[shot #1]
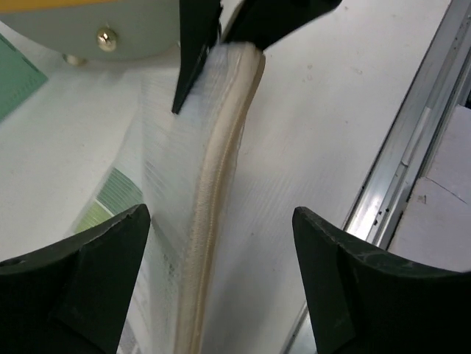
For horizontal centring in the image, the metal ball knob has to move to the right.
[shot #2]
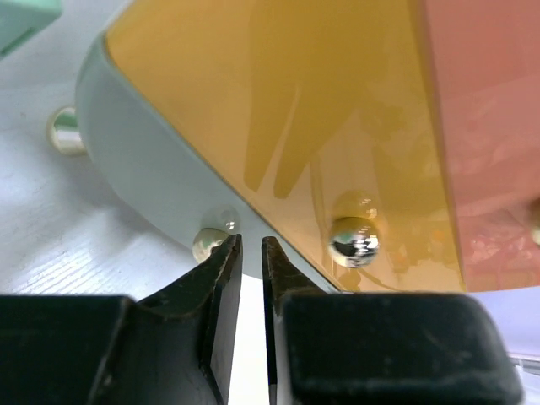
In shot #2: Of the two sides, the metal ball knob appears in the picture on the right.
